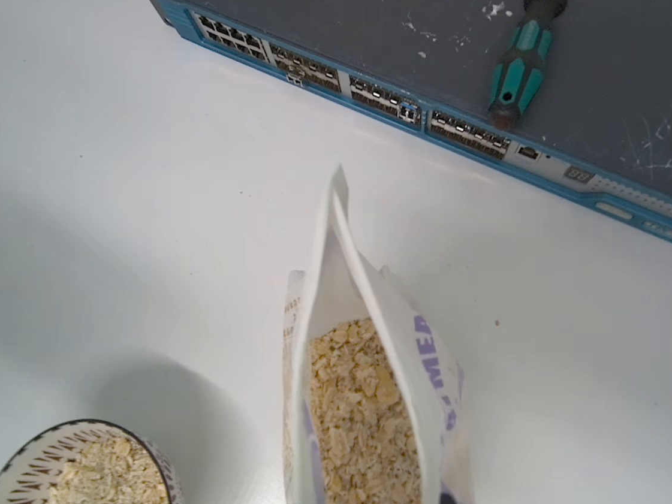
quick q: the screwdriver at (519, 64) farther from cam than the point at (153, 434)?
No

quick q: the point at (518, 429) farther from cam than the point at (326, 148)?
No

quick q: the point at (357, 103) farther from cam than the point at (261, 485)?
Yes

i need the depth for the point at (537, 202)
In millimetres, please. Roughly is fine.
291

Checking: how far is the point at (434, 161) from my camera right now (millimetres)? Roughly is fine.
313

